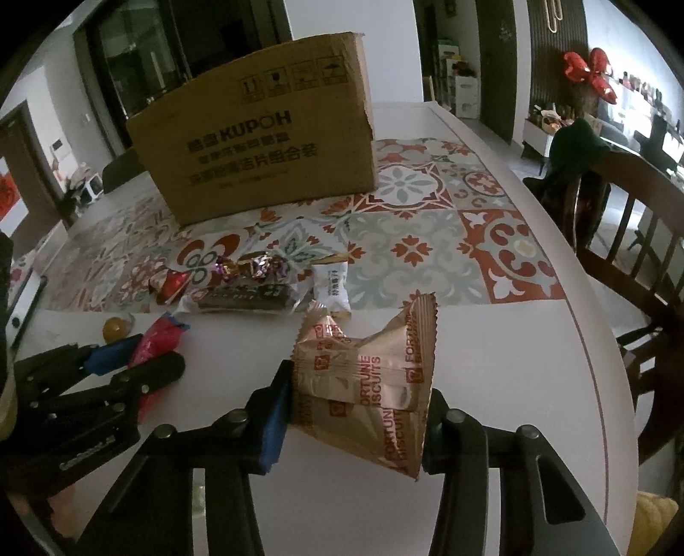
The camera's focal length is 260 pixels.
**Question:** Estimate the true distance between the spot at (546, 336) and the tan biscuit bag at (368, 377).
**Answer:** The tan biscuit bag at (368, 377) lies at a distance from the spot at (546, 336) of about 4.6 inches.

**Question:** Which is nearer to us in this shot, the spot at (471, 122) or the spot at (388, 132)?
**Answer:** Between the spot at (471, 122) and the spot at (388, 132), the one that comes first in depth is the spot at (388, 132).

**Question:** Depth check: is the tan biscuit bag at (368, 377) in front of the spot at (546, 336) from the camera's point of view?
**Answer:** Yes.

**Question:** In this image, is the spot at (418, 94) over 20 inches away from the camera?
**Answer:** Yes.

